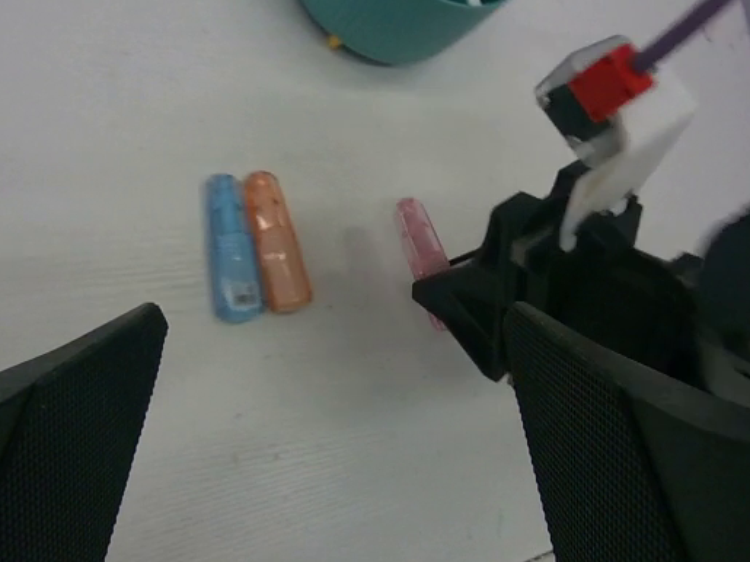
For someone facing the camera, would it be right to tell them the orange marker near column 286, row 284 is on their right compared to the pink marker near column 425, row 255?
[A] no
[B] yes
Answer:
B
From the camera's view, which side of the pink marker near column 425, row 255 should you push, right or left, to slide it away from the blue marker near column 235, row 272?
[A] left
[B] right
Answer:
A
